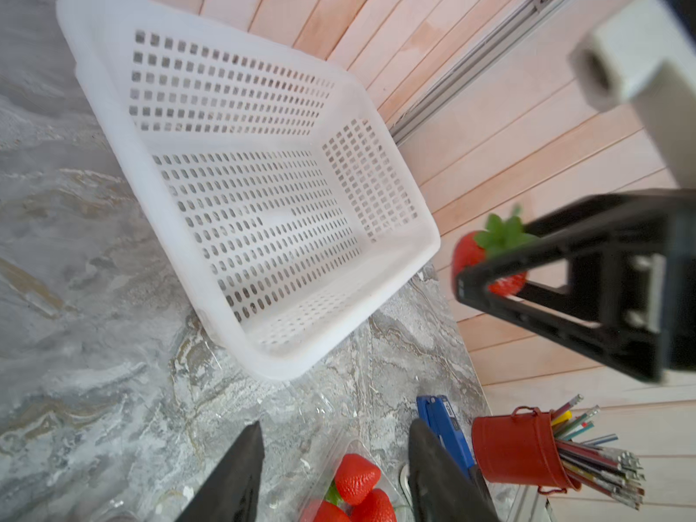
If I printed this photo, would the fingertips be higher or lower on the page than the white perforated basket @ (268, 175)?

Lower.

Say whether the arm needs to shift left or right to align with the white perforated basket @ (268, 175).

Left.

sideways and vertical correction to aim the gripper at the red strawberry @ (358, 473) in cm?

2.1 cm right, 19.0 cm down.

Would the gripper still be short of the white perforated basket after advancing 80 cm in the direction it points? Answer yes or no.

No.

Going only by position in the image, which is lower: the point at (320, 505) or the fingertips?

The point at (320, 505).

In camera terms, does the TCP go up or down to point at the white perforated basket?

Up.

